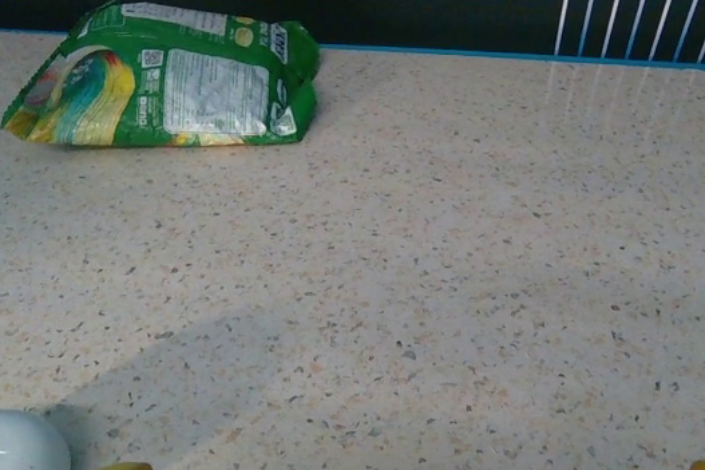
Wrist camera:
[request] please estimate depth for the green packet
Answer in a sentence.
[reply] The z-distance from the camera to the green packet is 30.1 cm.
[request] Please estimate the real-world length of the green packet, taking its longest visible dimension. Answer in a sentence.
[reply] Measured along its longest side, the green packet is about 15.8 cm.
